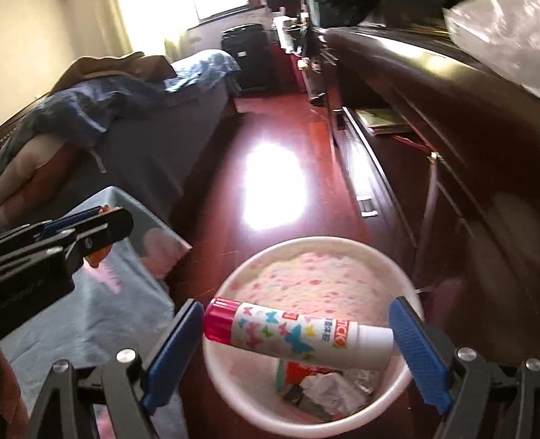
Query: Depth difference? the bin at <314, 412> vs. the table at <104, 309>. In millimetres, please.
Result: 99 mm.
Query: Could you estimate how far the surface at <438, 176> is from the camera (millimetres)?
Result: 220 mm.
Query: Give me the range from the camera to the glue stick at <297, 333>. In millimetres, please.
Result: 103 mm.
Query: I want the one farther from the camera, the surface at <129, 32> or the surface at <313, 305>.
Result: The surface at <129, 32>.
Query: Which is nearest the camera out of the surface at <362, 226> and the surface at <425, 196>?
Result: The surface at <425, 196>.
Query: Please identify which of the surface at <109, 232> and the surface at <317, 405> is nearest the camera.
Result: The surface at <109, 232>.
